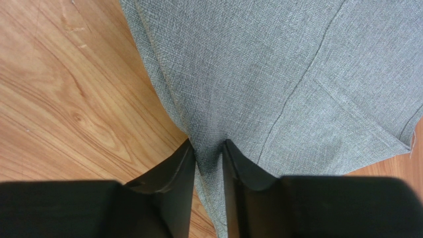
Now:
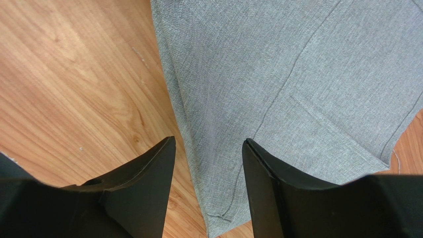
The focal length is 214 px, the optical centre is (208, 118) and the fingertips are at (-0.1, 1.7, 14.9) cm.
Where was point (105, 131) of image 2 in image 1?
[23, 108]
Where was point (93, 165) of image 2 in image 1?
[16, 158]
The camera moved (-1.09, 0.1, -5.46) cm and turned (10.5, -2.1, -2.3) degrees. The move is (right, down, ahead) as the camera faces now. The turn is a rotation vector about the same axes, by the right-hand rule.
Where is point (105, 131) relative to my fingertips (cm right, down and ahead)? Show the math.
Same point in image 1: (23, 108)
Lens distortion: small
With the camera's turn undone = (23, 108) rotated by (-10.5, 2.1, 2.3) degrees = (35, 140)
Shift in x = 35 - 105 = -70 px
Pixels from centre = 35 - 208 = -173 px
Depth = (focal length * move right - pixels from centre * move ahead) / shift = (214 * (-1.09) - (-173) * (-5.46)) / (-70) = (-233.26 - 944.58) / (-70) = -1177.84 / (-70) = 16.8 cm
Right of the camera = (x - centre x) * depth / focal length = (105 - 208) * 16.8 / 214 = -8.1 cm
Down from the camera = (y - centre y) * depth / focal length = (131 - 118) * 16.8 / 214 = 1.0 cm
Offset = (right, down, depth) - fingertips = (-8.1, 1.0, 16.8) - (-0.1, 1.7, 14.9) = (-8.0, -0.7, 1.9) cm
Between the fingers? no
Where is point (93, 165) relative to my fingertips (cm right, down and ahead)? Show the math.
Same point in image 1: (16, 158)
Lens distortion: small
With the camera's turn undone = (16, 158) rotated by (-10.5, 2.1, 2.3) degrees = (19, 191)
Shift in x = 19 - 93 = -74 px
Pixels from centre = 19 - 208 = -189 px
Depth = (focal length * move right - pixels from centre * move ahead) / shift = (214 * (-1.09) - (-189) * (-5.46)) / (-74) = (-233.26 - 1031.94) / (-74) = -1265.2 / (-74) = 17.1 cm
Right of the camera = (x - centre x) * depth / focal length = (93 - 208) * 17.1 / 214 = -9.2 cm
Down from the camera = (y - centre y) * depth / focal length = (165 - 118) * 17.1 / 214 = 3.8 cm
Offset = (right, down, depth) - fingertips = (-9.2, 3.8, 17.1) - (-0.1, 1.7, 14.9) = (-9.1, 2.1, 2.2) cm
Between the fingers? no
